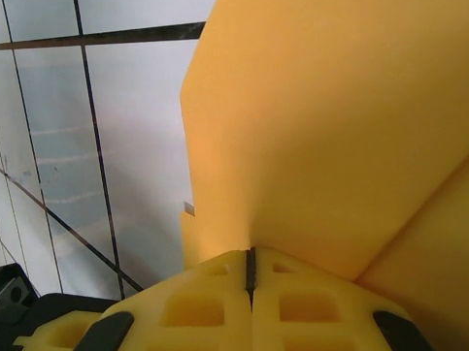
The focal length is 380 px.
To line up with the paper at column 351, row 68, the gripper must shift right.
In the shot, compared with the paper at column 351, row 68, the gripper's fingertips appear lower.
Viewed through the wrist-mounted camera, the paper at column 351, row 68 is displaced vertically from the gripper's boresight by 5 centimeters up.
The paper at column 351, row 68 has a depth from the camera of 6 centimeters.
